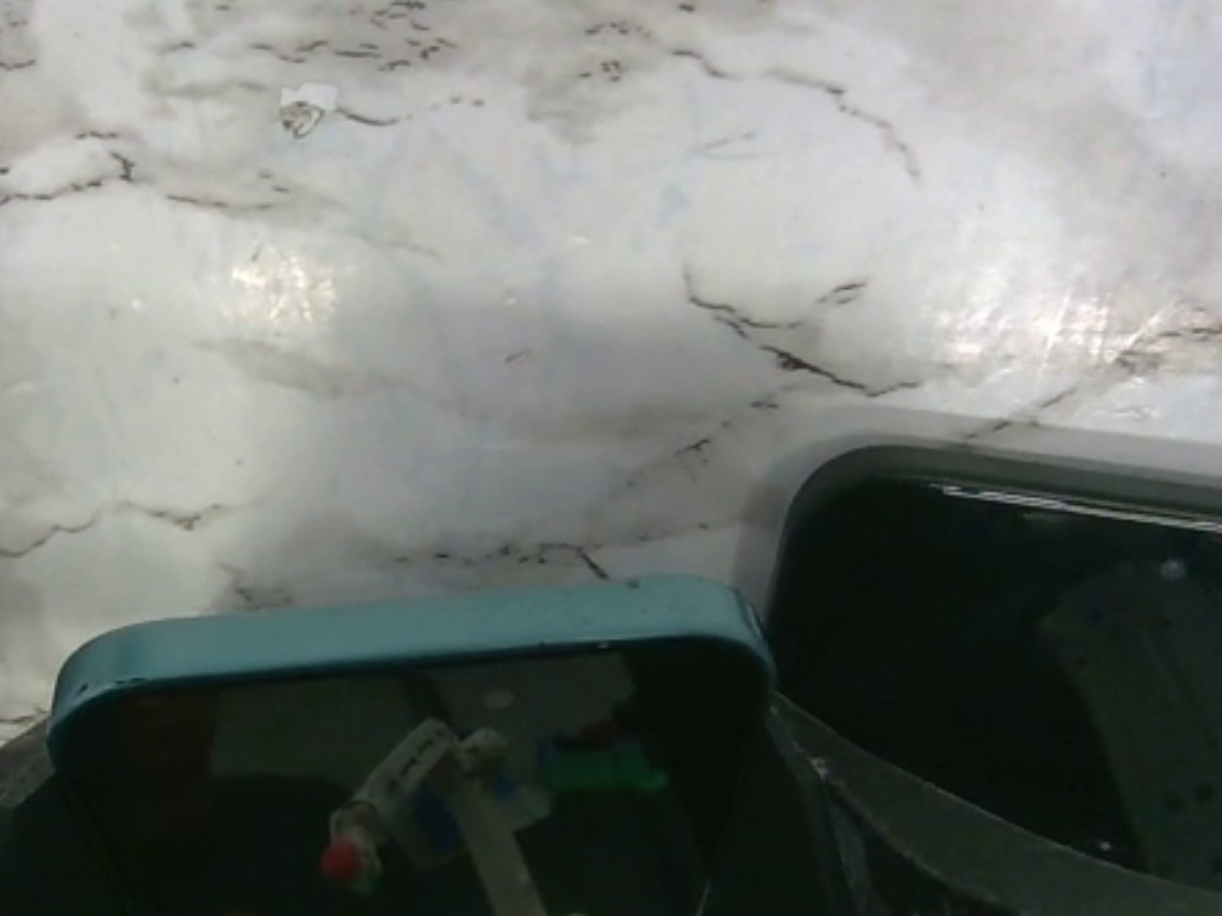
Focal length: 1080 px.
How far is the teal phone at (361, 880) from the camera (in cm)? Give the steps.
Physical span ≈ 7.2 cm
Edges: (126, 901), (717, 849)
Span in the image = √((717 - 126)² + (901 - 849)²) = 593 px
Depth = focal length · physical span / span in the image = 1080 · 7.2 / 593 = 13.1 cm
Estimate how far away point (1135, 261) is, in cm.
11.6
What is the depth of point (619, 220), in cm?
12.5
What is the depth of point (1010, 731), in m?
0.137
